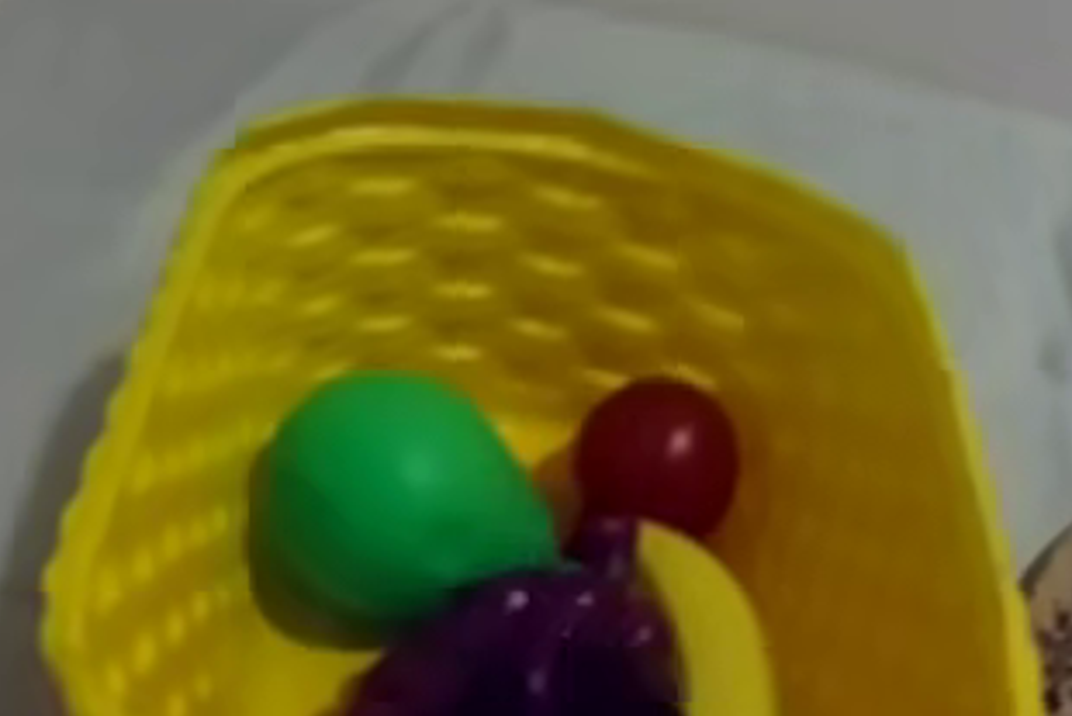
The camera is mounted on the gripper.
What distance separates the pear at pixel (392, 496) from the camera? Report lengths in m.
approximately 0.330 meters
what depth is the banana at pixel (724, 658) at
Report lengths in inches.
approximately 12.8 inches
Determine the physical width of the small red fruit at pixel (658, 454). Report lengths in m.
approximately 0.048 meters
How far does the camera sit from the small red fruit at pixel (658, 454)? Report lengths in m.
approximately 0.378 meters
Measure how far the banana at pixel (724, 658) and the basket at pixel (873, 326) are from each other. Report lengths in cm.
approximately 9.5 centimeters
